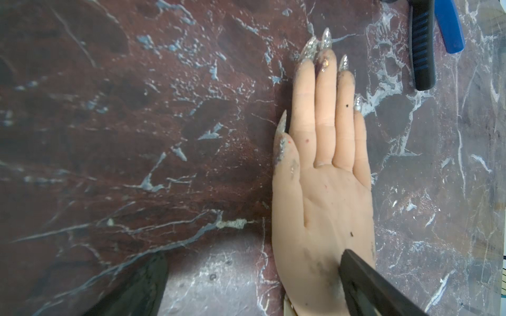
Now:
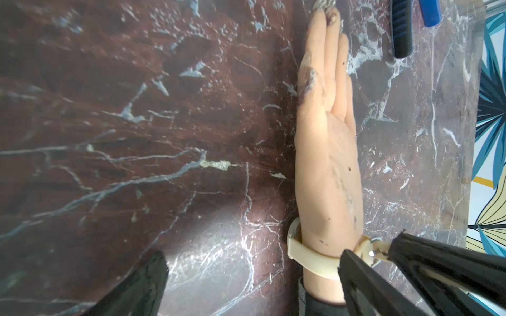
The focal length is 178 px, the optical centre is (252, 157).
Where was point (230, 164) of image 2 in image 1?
[246, 222]
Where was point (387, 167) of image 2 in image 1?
[410, 205]
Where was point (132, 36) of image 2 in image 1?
[153, 108]
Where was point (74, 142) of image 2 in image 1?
[95, 218]
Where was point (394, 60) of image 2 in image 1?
[416, 92]
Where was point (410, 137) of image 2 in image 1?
[435, 168]
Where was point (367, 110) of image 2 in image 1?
[388, 148]
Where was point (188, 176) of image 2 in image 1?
[204, 239]
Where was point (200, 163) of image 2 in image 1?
[216, 224]
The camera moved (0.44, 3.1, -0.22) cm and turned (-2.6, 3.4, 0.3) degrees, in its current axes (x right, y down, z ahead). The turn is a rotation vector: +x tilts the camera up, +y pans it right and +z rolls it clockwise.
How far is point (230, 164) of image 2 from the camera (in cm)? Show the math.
Same point in image 1: (246, 222)
Lens distortion: small
With the camera's turn undone = (246, 222) rotated by (2.6, -3.4, -0.3) degrees = (236, 213)
Shift in y = 213 − 164 = 49 px
Pixels from centre = 213 − 157 = 56 px
Depth = (focal length × move down − pixels from centre × move ahead) ÷ shift = (178 × 3.1 − 56 × (-0.22)) ÷ 49 = (551.8 − (-12.32)) ÷ 49 = 564.12 ÷ 49 = 11.5 cm
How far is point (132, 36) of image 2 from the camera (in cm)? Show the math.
Same point in image 1: (153, 108)
Lens distortion: small, but non-square pixels can throw off triangulation
Depth by eye ≈ 9.3 cm
